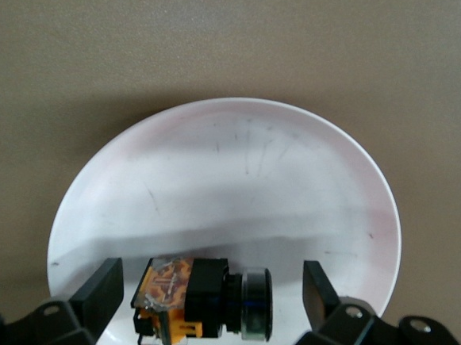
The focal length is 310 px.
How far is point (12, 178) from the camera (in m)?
0.15
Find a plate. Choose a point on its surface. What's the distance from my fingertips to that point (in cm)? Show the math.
Where the fingertips would meet: pixel (215, 267), depth ~ 16.4 cm
Plate: pixel (254, 182), depth ~ 16.7 cm
Forward = object depth - fingertip depth = 16.7 - 16.4 = 0.3 cm
Right of the fingertips ~ 2.1 cm
Down from the fingertips ~ -4.5 cm
Straight-line distance = sqrt(forward**2 + right**2 + down**2) = sqrt(0.3**2 + 2.1**2 + (-4.5)**2) = 5.0 cm
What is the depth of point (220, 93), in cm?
15.6
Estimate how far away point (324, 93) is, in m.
0.16
